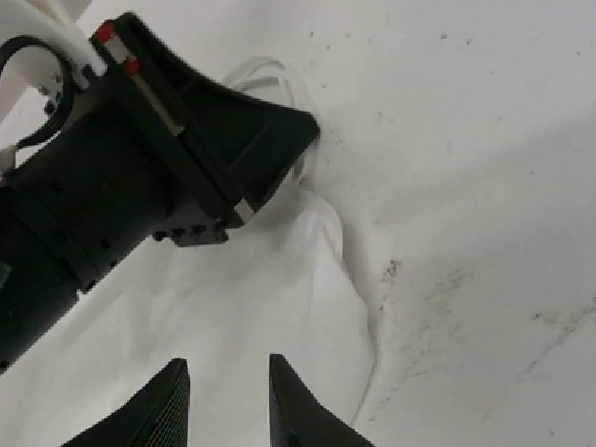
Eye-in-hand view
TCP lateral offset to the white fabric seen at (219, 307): 0.4 inches left
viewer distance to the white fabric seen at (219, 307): 13.6 inches
